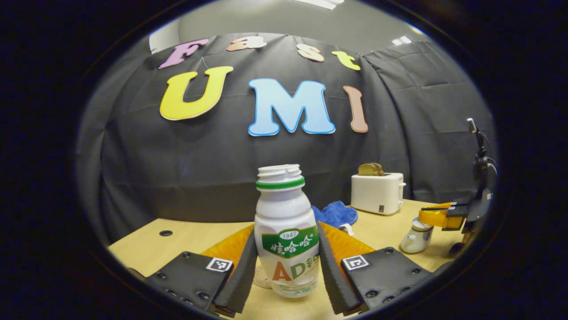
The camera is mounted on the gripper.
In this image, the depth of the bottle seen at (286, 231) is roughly 8.7 cm.
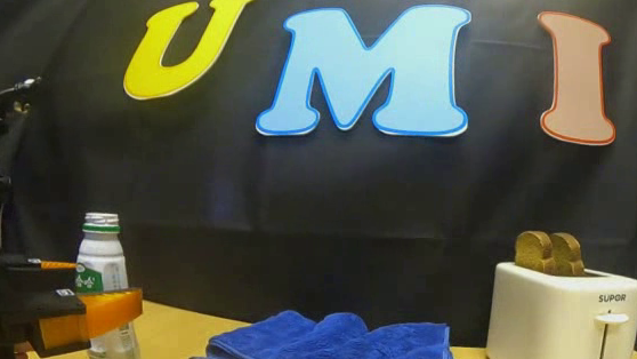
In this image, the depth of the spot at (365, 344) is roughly 41.8 cm.
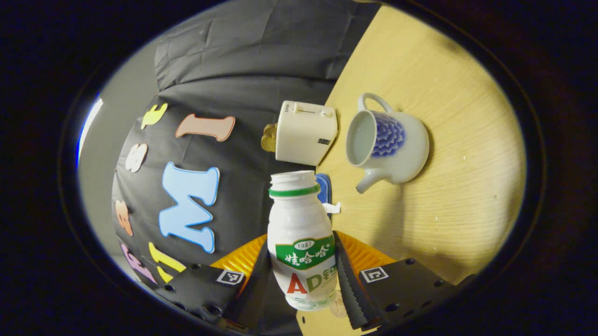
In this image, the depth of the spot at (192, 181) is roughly 44.4 cm.
